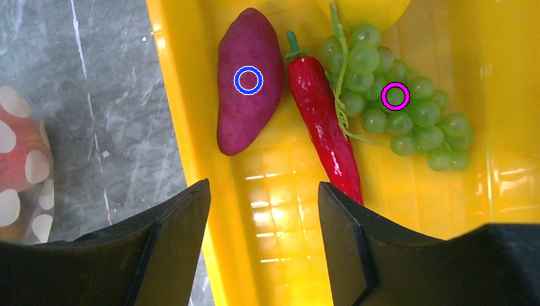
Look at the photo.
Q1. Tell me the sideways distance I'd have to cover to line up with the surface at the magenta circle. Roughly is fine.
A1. 9 cm to the right

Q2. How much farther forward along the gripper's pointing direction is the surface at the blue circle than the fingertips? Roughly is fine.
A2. approx. 9 cm

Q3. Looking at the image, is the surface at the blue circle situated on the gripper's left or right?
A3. left

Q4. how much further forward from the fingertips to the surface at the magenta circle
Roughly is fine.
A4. approx. 7 cm

